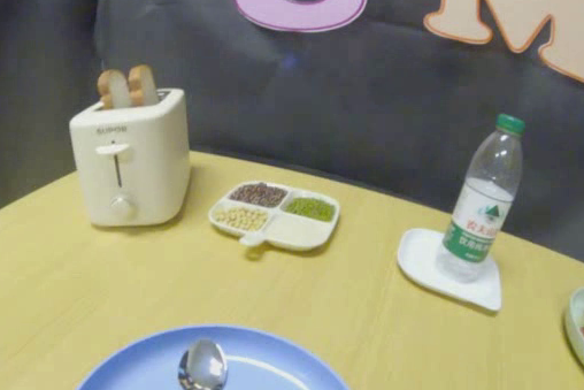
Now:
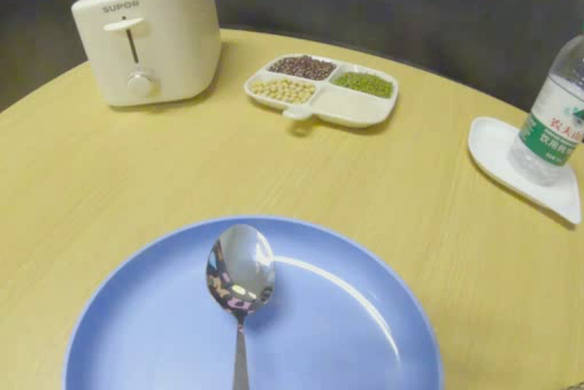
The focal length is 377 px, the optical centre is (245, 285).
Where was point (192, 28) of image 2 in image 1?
[168, 153]
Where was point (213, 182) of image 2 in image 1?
[180, 297]
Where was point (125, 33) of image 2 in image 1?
[113, 158]
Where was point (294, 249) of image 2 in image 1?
[246, 350]
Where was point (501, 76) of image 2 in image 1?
[435, 180]
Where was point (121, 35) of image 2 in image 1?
[109, 158]
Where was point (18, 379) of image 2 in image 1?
out of view
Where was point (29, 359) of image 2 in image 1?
out of view
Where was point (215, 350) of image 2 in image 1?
out of view
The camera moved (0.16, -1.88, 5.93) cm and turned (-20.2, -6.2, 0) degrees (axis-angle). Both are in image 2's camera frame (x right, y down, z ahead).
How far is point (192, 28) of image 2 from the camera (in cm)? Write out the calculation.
Same point in image 1: (168, 153)
Lens distortion: too large to triangulate
Estimated depth ≈ 29.3 cm
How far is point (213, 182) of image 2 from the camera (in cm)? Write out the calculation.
Same point in image 1: (180, 297)
Lens distortion: too large to triangulate
Estimated depth ≈ 30.2 cm
